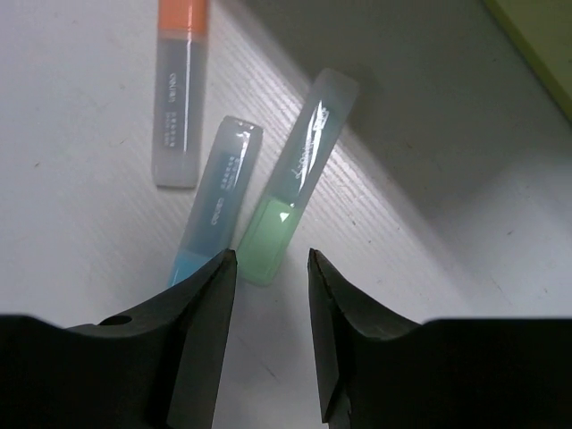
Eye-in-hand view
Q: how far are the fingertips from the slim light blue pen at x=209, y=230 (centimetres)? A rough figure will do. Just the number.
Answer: 5
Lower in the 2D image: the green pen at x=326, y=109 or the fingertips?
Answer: the fingertips
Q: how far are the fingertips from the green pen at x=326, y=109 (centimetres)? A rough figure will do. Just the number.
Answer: 9
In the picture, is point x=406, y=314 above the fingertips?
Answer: no
